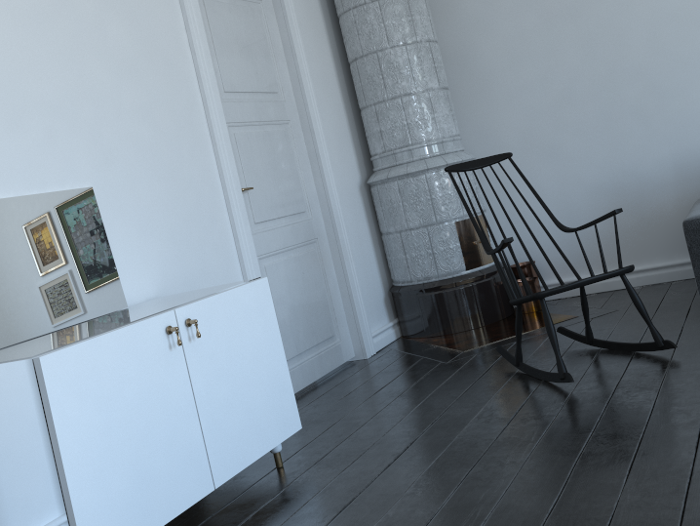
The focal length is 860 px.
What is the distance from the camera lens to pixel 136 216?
3.63m

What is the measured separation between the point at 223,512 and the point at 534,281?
9.74 ft

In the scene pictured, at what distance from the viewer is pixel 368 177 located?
5736mm

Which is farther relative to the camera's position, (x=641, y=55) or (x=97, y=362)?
(x=641, y=55)

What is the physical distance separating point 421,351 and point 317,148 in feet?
4.40

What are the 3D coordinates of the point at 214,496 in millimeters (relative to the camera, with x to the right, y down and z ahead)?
(-501, 856, 3271)

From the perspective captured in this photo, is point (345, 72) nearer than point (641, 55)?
No

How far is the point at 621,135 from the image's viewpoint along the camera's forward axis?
5390 millimetres

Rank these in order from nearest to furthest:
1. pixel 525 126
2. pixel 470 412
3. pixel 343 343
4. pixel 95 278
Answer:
1. pixel 95 278
2. pixel 470 412
3. pixel 343 343
4. pixel 525 126

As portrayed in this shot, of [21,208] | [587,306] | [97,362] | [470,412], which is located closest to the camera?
[97,362]

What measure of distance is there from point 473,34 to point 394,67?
730mm

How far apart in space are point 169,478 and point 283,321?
6.28ft

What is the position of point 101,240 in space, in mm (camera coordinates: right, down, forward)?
(-984, -89, 3388)

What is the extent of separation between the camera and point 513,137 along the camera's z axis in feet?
18.7

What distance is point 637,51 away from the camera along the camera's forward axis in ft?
17.3

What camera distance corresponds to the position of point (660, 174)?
533 cm

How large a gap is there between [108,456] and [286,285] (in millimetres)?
2236

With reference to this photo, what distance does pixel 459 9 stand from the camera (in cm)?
569

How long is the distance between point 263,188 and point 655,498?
2.81 meters

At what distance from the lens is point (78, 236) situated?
3283 mm

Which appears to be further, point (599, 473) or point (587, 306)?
point (587, 306)

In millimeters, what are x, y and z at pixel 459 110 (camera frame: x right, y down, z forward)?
(750, -1039, 5814)

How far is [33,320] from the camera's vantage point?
3006mm
